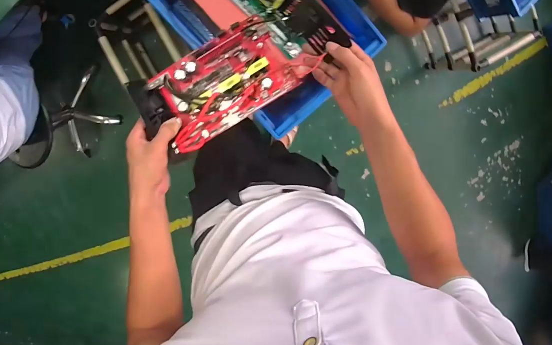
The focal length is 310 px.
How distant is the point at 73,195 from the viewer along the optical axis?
1.50 m

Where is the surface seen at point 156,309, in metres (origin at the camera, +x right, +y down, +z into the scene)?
(-0.160, 0.201, 0.383)

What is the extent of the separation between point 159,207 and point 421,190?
0.36m

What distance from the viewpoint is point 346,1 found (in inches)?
25.04

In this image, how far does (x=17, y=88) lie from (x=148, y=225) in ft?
2.52

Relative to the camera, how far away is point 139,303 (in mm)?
379

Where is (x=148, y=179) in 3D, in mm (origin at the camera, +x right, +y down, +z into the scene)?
(-167, 13, 381)

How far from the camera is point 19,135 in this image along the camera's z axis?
27.96 inches

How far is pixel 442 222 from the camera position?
1.270 ft

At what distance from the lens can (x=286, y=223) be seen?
418mm

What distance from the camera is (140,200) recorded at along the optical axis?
1.257 feet

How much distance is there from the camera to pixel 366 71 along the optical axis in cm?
37.1

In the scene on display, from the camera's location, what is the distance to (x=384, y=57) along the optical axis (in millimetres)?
1308

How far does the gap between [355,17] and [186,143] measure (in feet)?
1.74

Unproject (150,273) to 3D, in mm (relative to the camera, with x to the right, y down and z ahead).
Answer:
(-167, 145, 383)

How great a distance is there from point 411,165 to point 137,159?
367 mm
